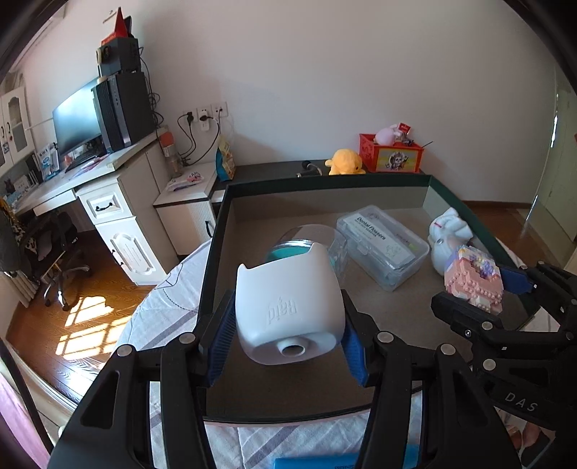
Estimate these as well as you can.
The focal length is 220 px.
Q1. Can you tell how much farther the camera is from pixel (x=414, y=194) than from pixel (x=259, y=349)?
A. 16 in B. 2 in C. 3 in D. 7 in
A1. D

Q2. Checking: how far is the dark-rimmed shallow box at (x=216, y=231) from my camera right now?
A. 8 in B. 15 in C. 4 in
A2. A

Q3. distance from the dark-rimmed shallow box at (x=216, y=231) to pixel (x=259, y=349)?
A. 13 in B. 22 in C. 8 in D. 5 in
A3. D

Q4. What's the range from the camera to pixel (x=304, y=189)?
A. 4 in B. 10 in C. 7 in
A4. B

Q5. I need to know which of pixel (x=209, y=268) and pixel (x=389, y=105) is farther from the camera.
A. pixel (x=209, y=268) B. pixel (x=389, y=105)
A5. B

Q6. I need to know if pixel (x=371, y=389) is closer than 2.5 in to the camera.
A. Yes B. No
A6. B

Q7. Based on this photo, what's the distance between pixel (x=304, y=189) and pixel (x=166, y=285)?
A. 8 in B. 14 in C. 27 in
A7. A

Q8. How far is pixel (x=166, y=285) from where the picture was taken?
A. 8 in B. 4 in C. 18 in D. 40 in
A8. A

